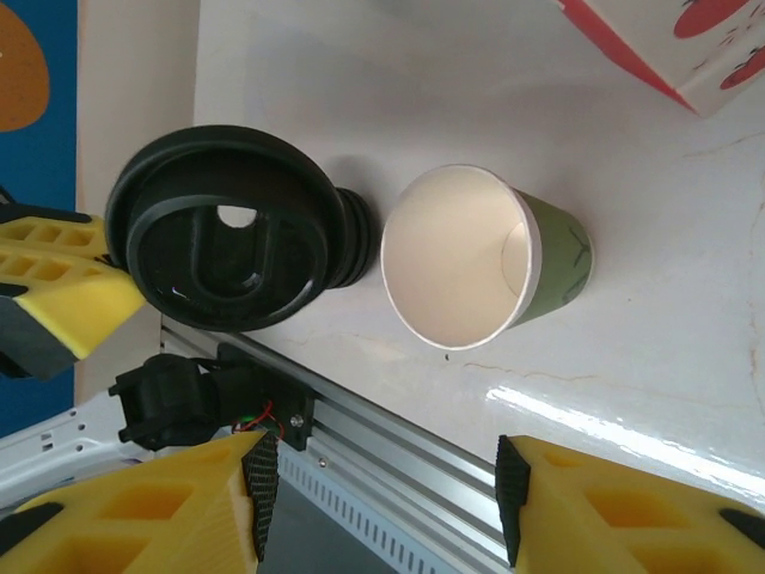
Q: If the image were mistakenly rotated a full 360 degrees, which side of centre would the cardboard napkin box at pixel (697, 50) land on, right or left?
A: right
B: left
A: A
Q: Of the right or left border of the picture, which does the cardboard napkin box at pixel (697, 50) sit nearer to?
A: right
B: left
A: A
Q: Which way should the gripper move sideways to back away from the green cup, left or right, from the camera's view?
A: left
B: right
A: A
